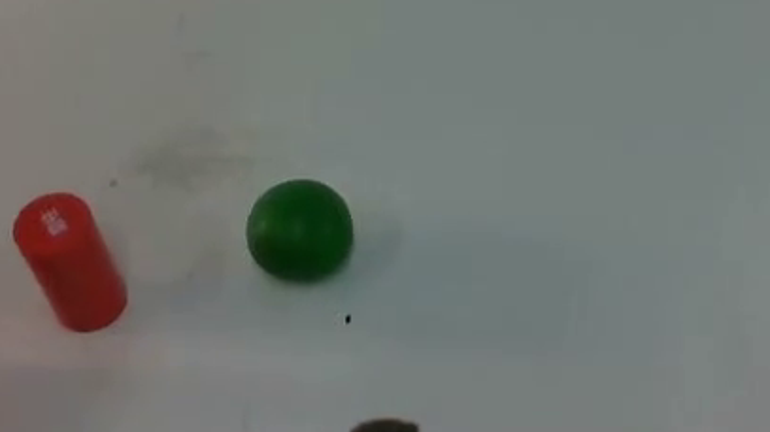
1. To shift a zoomed-in viewing window from the cylinder at column 68, row 261 over to the green ball, would the window move right or left?
(A) right
(B) left
A
2. With x increasing toward the image's left edge, which of the green ball or the cylinder at column 68, row 261 has the smaller x?
(A) the green ball
(B) the cylinder
A
